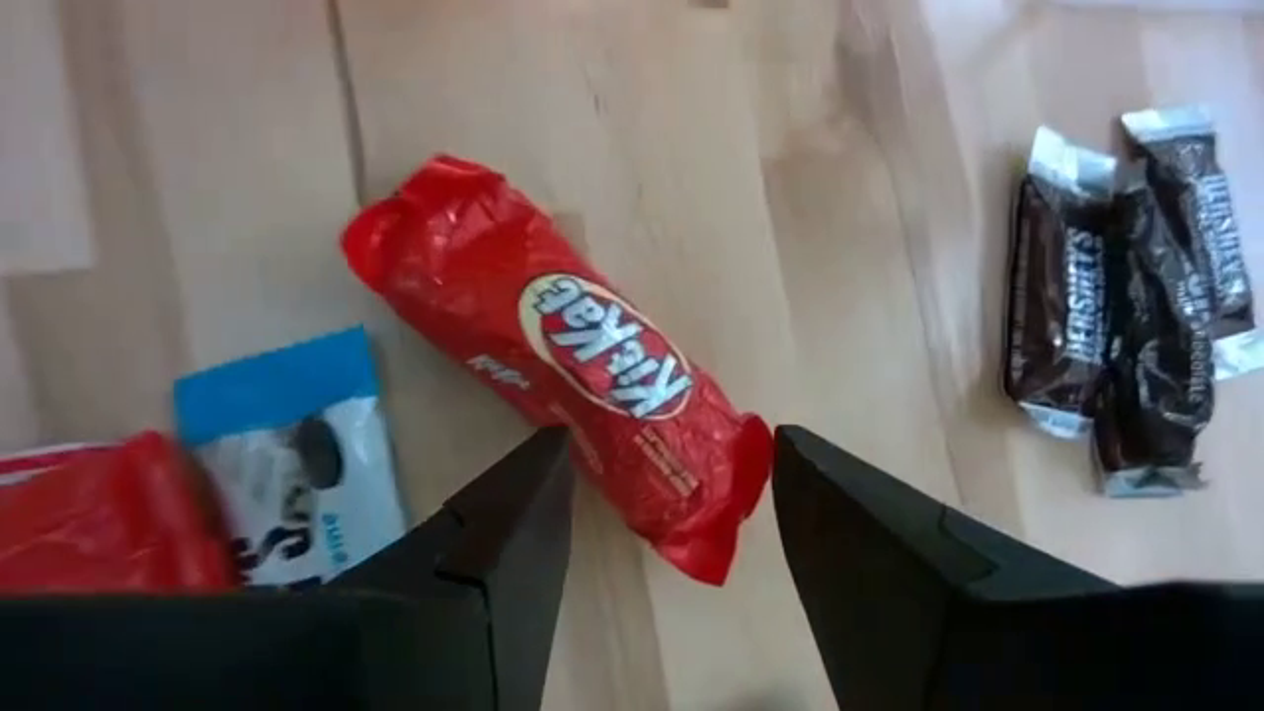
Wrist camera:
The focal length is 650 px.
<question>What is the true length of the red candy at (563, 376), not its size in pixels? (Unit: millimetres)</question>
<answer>87mm</answer>
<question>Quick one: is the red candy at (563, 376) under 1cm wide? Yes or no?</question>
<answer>no</answer>
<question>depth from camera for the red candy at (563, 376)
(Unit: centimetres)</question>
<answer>11.3cm</answer>
